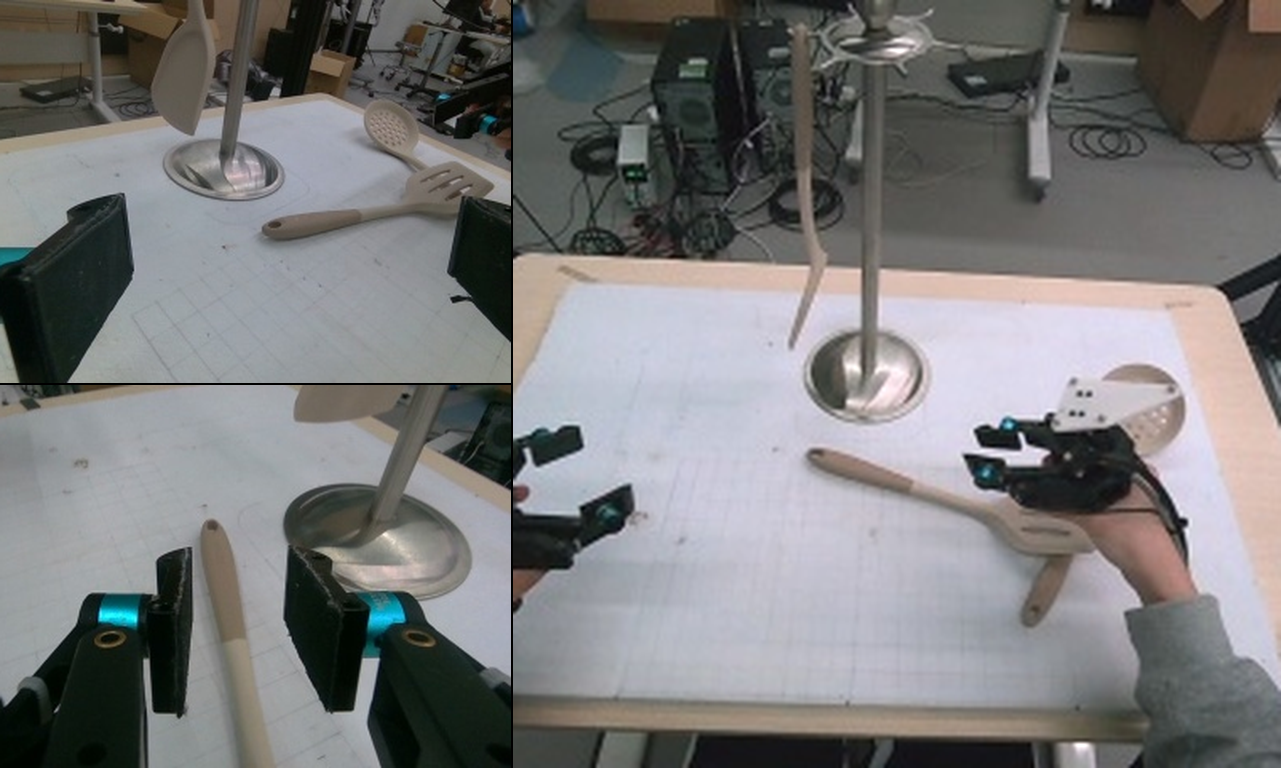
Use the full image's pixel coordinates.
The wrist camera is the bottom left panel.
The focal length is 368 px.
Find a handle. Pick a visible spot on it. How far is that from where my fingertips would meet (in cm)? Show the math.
Where the fingertips would meet: pixel (232, 586), depth ≈ 11.2 cm
Handle: pixel (223, 592), depth ≈ 23.9 cm
Forward = object depth - fingertip depth = 23.9 - 11.2 = 12.7 cm
Right of the fingertips ≈ 0.4 cm
Down from the fingertips ≈ 1.1 cm
Distance = √(forward² + right² + down²) = √(12.7² + 0.4² + 1.1²) = 12.8 cm
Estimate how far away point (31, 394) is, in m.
1.95
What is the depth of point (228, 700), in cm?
20.4
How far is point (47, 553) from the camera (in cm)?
29.5
